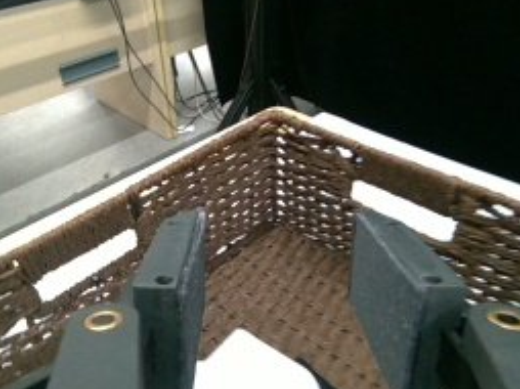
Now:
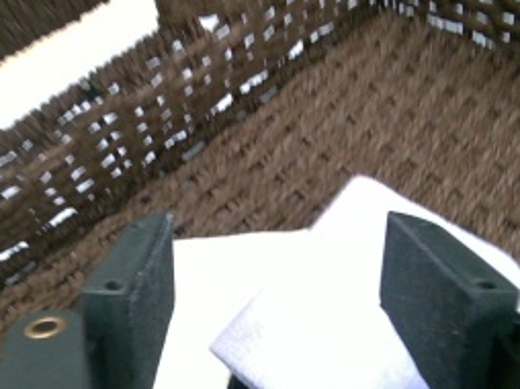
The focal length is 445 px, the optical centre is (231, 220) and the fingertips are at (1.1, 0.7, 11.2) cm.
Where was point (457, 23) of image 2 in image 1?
[315, 237]
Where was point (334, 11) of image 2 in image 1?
[244, 228]
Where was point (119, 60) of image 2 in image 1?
[114, 264]
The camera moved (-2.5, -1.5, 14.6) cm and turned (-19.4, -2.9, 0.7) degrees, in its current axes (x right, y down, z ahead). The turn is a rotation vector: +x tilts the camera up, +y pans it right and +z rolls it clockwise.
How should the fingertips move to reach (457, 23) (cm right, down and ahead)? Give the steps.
Match in image 1: (315, 237)
Lens distortion: small
With the camera's turn undone = (315, 237) rotated by (19.4, 2.9, -0.7) degrees = (343, 80)
Disparity in x = 343 − 457 = -114 px
Pixels from centre = 343 − 231 = 112 px
Depth = (focal length × move right − pixels from centre × move ahead) ÷ disparity = (445 × (-2.5) − 112 × 14.6) ÷ (-114) = (-1112.5 − 1635.2) ÷ (-114) = -2747.7 ÷ (-114) = 24.1 cm
Right of the camera ≈ 12.4 cm
Down from the camera ≈ -10.8 cm
From the fingertips = (right, down, depth) − fingertips = (12.4, -10.8, 24.1) − (1.1, 0.7, 11.2) = (11.3, -11.5, 12.9) cm
Is that point where the fingertips would close? no
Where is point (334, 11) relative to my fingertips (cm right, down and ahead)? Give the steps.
Match in image 1: (244, 228)
Lens distortion: small
With the camera's turn undone = (244, 228) rotated by (19.4, 2.9, -0.7) degrees = (267, 72)
Disparity in x = 267 − 334 = -67 px
Pixels from centre = 267 − 231 = 36 px
Depth = (focal length × move right − pixels from centre × move ahead) ÷ disparity = (445 × (-2.5) − 36 × 14.6) ÷ (-67) = (-1112.5 − 525.6) ÷ (-67) = -1638.1 ÷ (-67) = 24.4 cm
Right of the camera = (x − centre x) × depth ÷ focal length = (334 − 231) × 24.4 ÷ 445 = 5.6 cm
Down from the camera = (y − centre y) × depth ÷ focal length = (11 − 220) × 24.4 ÷ 445 = -11.5 cm
From the fingertips = (right, down, depth) − fingertips = (5.6, -11.5, 24.4) − (1.1, 0.7, 11.2) = (4.5, -12.2, 13.2) cm
Is that point where the fingertips would close? no
